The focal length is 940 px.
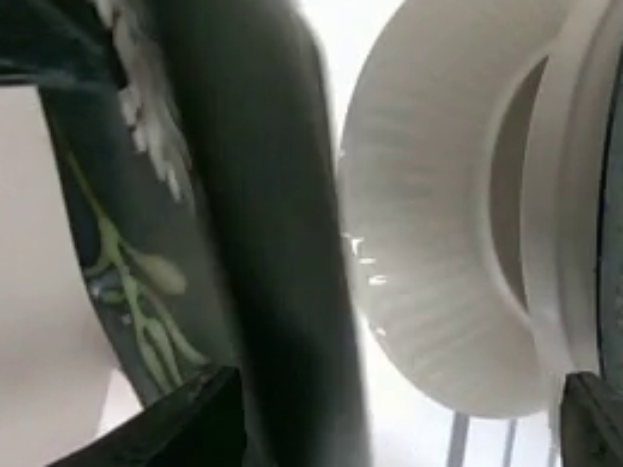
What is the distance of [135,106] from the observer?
0.771ft

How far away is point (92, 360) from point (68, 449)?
9.4 centimetres

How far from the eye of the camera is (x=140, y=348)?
279mm

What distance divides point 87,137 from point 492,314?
0.568ft

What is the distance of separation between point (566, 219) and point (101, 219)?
0.473ft

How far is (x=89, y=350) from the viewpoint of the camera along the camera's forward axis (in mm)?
928

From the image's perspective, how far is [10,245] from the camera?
0.860 meters

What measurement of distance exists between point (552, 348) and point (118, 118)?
167 millimetres

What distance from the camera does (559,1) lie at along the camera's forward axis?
376mm

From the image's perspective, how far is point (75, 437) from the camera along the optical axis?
944mm

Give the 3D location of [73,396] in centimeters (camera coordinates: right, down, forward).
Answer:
(-22.6, 15.7, 93.2)

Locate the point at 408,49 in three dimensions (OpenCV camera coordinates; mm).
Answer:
(37, -70, 357)

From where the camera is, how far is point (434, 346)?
14.52 inches

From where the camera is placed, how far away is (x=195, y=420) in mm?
121

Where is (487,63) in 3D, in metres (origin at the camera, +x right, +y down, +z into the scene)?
(0.067, -0.064, 0.353)

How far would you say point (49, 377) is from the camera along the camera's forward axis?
2.994 feet
